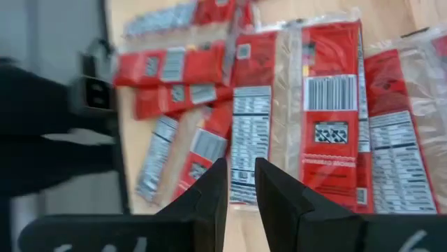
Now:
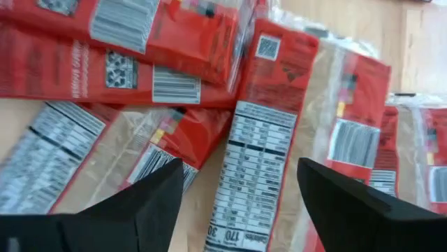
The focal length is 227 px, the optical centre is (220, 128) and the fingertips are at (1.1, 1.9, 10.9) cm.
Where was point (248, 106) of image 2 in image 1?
[239, 90]
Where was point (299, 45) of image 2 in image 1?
[263, 41]
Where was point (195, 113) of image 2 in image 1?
[218, 104]
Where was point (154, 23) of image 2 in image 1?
[184, 64]
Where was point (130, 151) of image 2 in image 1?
[190, 134]
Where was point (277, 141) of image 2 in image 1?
[261, 106]
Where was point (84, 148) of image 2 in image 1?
[171, 136]
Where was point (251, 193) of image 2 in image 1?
[250, 144]
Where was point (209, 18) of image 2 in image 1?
[207, 51]
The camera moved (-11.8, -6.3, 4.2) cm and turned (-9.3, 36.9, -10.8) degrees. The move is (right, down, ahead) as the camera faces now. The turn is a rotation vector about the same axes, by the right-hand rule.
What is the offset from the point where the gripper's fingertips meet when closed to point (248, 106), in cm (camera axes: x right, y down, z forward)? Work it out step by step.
Same point in image 1: (239, 90)
Lens distortion: small
Corrected for the turn = (239, 90) rotated by (9.3, -36.9, 10.8) degrees = (89, 29)
Shift in x = 89 − 248 = -159 px
Pixels from centre = 89 − 220 = -131 px
Depth = (focal length × move right − pixels from centre × move ahead) / shift = (227 × (-11.8) − (-131) × 4.2) / (-159) = (-2678.6 − (-550.2)) / (-159) = -2128.4 / (-159) = 13.4 cm
Right of the camera = (x − centre x) × depth / focal length = (248 − 220) × 13.4 / 227 = 1.7 cm
Down from the camera = (y − centre y) × depth / focal length = (106 − 128) × 13.4 / 227 = -1.3 cm
Offset = (right, down, depth) − fingertips = (1.7, -1.3, 13.4) − (1.1, 1.9, 10.9) = (0.6, -3.2, 2.5) cm
Is that point where the fingertips would close? no
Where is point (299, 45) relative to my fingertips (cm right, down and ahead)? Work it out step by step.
Same point in image 1: (263, 41)
Lens distortion: small
Corrected for the turn = (263, 41) rotated by (9.3, -36.9, 10.8) degrees = (130, -17)
Shift in x = 130 − 299 = -169 px
Pixels from centre = 130 − 220 = -90 px
Depth = (focal length × move right − pixels from centre × move ahead) / shift = (227 × (-11.8) − (-90) × 4.2) / (-169) = (-2678.6 − (-378)) / (-169) = -2300.6 / (-169) = 13.6 cm
Right of the camera = (x − centre x) × depth / focal length = (299 − 220) × 13.6 / 227 = 4.7 cm
Down from the camera = (y − centre y) × depth / focal length = (45 − 128) × 13.6 / 227 = -5.0 cm
Offset = (right, down, depth) − fingertips = (4.7, -5.0, 13.6) − (1.1, 1.9, 10.9) = (3.6, -6.9, 2.7) cm
Is that point where the fingertips would close? no
